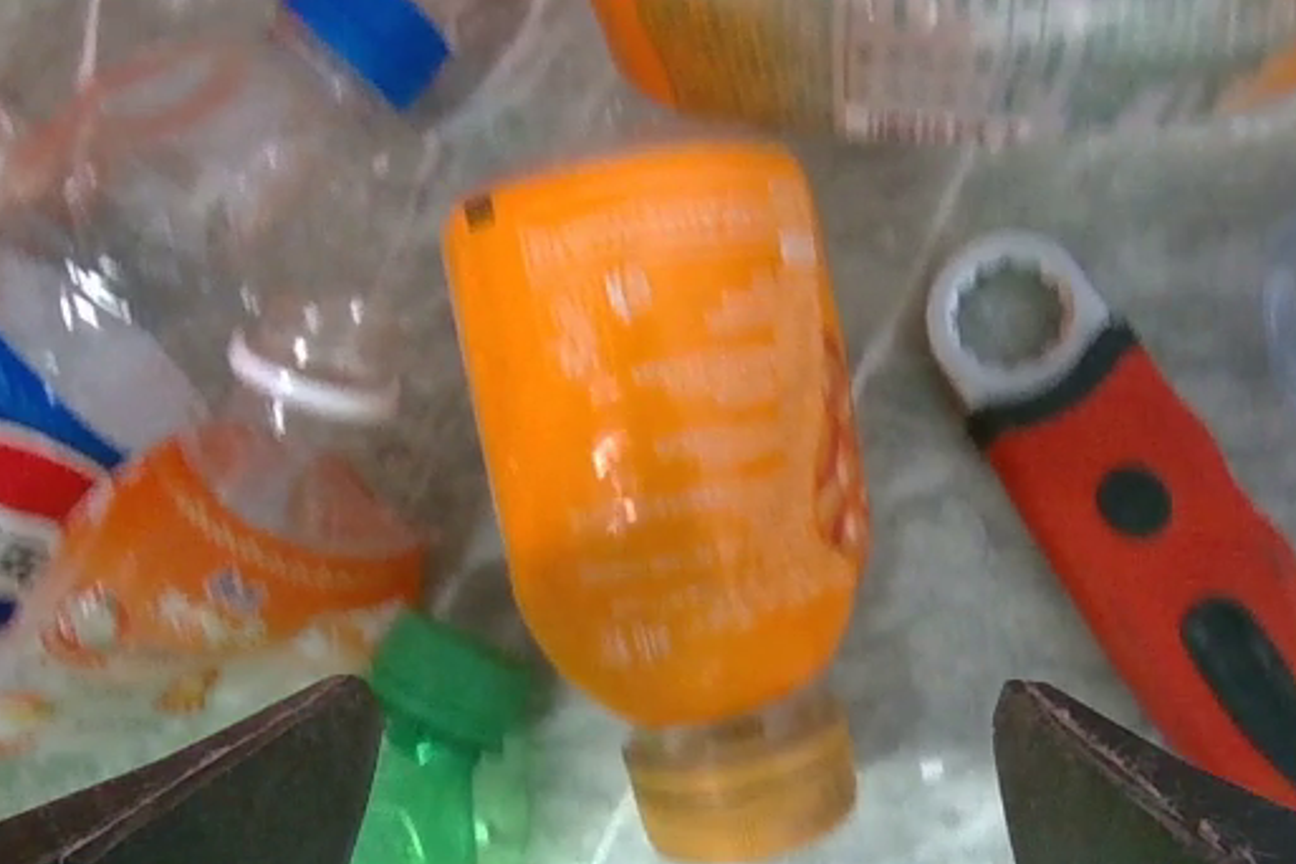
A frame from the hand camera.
Q: Compared with the orange juice bottle seen at (637, 258), does the green bottle seen at (450, 685) have more room between it and the photo's top edge?
A: yes
Q: The green bottle seen at (450, 685) sits toward which compass direction, west or east, if this photo was taken with the camera level and looking north?
A: west
Q: Would lifting the green bottle seen at (450, 685) straight up in the picture leave it on the left side of the image?
A: yes
